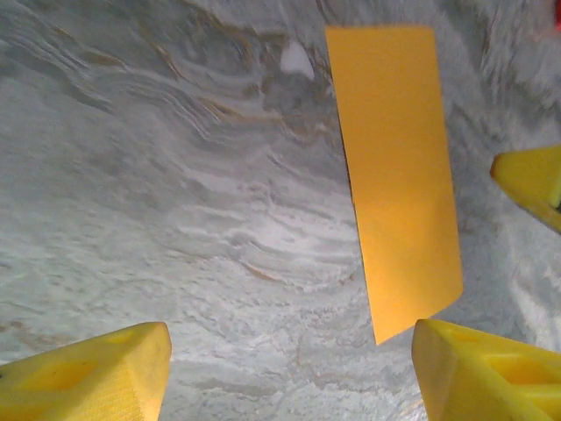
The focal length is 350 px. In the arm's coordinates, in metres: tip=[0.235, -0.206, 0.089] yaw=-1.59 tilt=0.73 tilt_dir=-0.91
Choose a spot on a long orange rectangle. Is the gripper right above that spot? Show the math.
Long orange rectangle: pixel (394, 167)
Spot straight below the gripper: (193, 287)
Offset right in the image ≈ 0.135 m
Offset up in the image ≈ 0.063 m
Image right, in the arm's axes = (cos(yaw), sin(yaw)) = (cos(-1.59), sin(-1.59)) = (-0.019, -1.000)
Image up, in the arm's axes = (-sin(yaw), cos(yaw)) = (1.000, -0.019)
Move = offset right × image right + offset up × image up = 0.135 × (-0.019, -1.000) + 0.063 × (1.000, -0.019) = (0.060, -0.136) m
New position = tip + move = (0.235, -0.206) + (0.060, -0.136) = (0.295, -0.342) m
Length of the move = √(0.060² + (-0.136)²) = 0.149 m
Lined up (within 0.02 m)? 0.149 ≥ 0.02, so no
